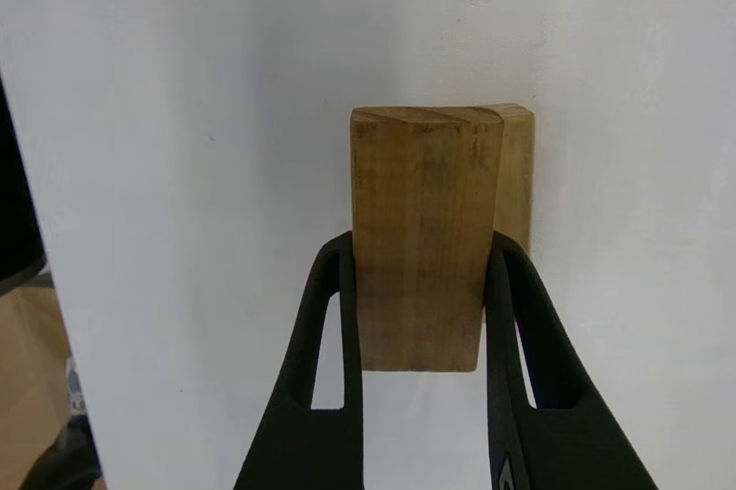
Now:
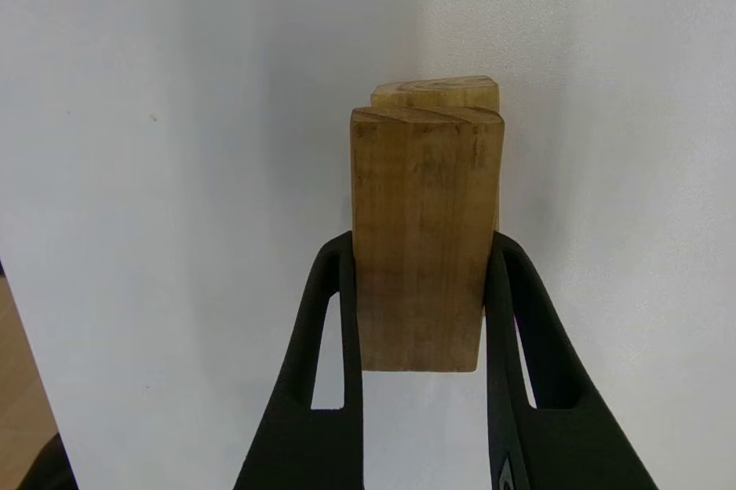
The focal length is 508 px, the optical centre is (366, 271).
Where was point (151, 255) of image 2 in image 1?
[184, 265]
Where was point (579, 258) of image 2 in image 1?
[589, 269]
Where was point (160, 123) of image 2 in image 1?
[199, 140]
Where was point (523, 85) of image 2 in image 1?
[540, 109]
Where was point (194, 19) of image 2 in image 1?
[236, 45]
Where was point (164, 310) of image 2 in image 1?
[194, 317]
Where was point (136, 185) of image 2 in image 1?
[173, 198]
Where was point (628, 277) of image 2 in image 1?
[634, 287]
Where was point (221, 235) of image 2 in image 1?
[252, 246]
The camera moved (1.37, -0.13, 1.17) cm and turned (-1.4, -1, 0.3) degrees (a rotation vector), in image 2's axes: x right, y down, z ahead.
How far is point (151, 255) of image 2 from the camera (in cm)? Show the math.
Same point in image 1: (184, 265)
Lens distortion: small
Without the rotation = (184, 265) rotated by (1.4, 1, -0.3) degrees = (194, 254)
Shift in x = 194 − 151 = 43 px
Pixels from centre = 194 − 366 = -172 px
Depth = (focal length × move right − pixels from centre × move ahead) / shift = (508 × 1.37 − (-172) × 1.17) / 43 = (695.96 − (-201.24)) / 43 = 897.2 / 43 = 20.9 cm
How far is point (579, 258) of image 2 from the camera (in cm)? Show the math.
Same point in image 1: (589, 269)
Lens distortion: small
Without the rotation = (589, 269) rotated by (1.4, 1, -0.3) degrees = (600, 255)
Shift in x = 600 − 579 = 21 px
Pixels from centre = 600 − 366 = 234 px
Depth = (focal length × move right − pixels from centre × move ahead) / shift = (508 × 1.37 − 234 × 1.17) / 21 = (695.96 − 273.78) / 21 = 422.18 / 21 = 20.1 cm
